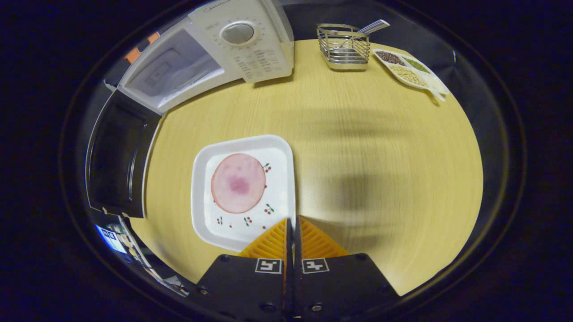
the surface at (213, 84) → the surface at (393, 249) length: 0.43 metres.
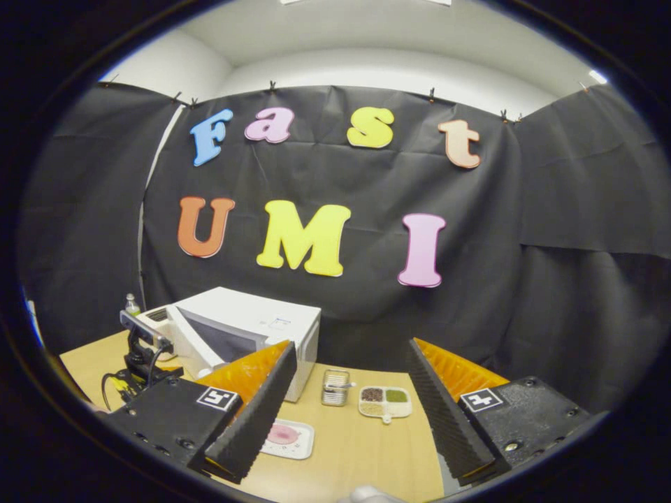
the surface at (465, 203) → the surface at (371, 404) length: 0.85 metres.
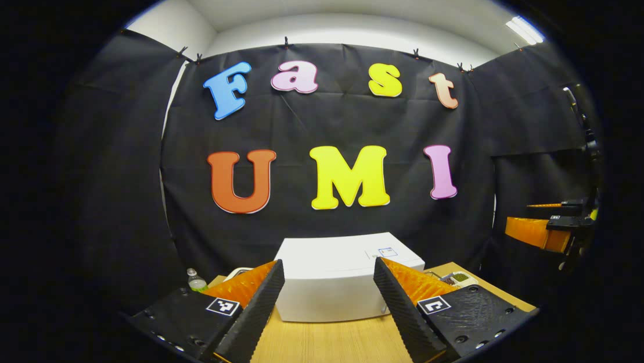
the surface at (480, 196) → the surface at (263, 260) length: 1.15 metres.
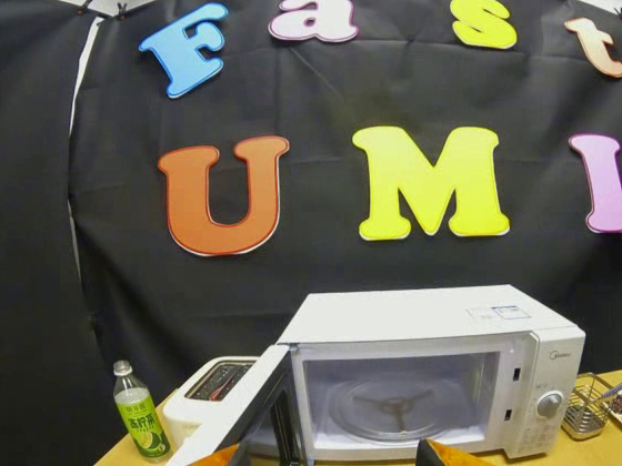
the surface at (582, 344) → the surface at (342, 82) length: 0.75 metres.
